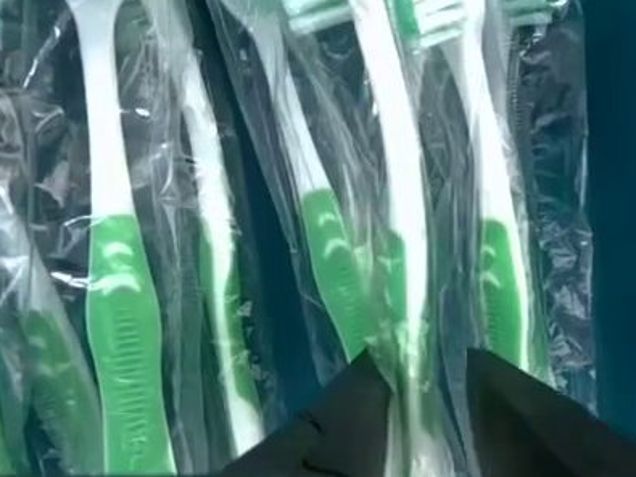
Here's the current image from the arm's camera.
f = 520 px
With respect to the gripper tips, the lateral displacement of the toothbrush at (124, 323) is 55 millimeters left.
